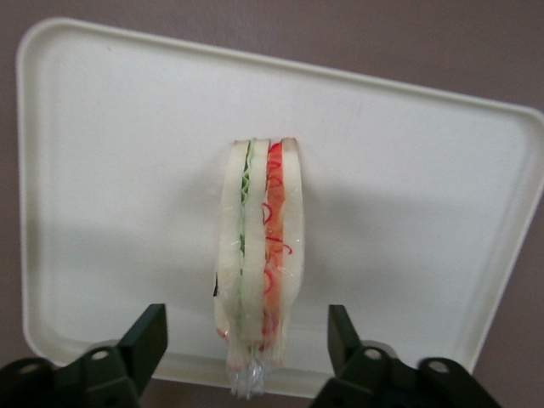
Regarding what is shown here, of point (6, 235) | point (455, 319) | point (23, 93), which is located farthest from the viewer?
point (455, 319)

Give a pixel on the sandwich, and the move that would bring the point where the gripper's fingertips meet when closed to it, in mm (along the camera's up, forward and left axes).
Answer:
(258,247), offset (31, 20, -4)

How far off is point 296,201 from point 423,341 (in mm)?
193

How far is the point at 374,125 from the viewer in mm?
242

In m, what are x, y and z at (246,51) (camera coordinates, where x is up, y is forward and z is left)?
(0.109, 0.228, 0.020)

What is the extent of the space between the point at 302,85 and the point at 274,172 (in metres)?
0.072

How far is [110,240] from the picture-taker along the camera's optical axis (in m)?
0.260

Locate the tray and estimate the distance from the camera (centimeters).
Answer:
(127, 171), 24.7 centimeters

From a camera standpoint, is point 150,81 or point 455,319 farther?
point 455,319

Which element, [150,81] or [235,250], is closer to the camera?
[235,250]

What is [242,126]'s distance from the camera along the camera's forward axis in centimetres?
24.0

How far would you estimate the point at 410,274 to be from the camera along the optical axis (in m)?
0.273

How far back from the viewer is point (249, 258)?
18.0cm

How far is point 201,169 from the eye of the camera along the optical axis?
24.8 centimetres

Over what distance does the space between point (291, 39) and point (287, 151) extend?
7.8cm

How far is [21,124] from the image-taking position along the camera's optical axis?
234 millimetres

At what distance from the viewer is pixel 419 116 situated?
0.242 metres

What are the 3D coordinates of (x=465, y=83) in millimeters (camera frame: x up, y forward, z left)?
(90, 237, -138)
